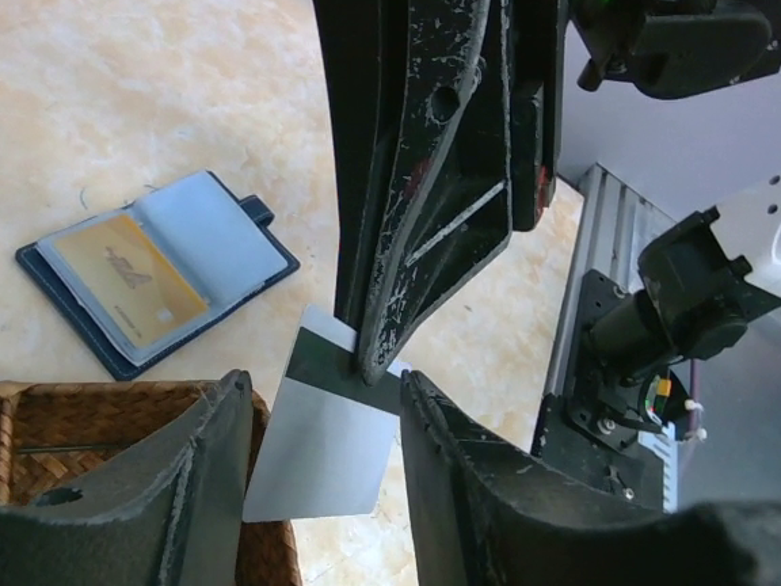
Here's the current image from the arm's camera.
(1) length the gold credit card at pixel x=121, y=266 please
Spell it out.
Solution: Nine centimetres.
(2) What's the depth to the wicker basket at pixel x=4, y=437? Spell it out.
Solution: Twenty-two centimetres.
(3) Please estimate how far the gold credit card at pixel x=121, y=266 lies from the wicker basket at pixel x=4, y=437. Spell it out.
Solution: Sixteen centimetres.
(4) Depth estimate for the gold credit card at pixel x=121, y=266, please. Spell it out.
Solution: Thirty-six centimetres.
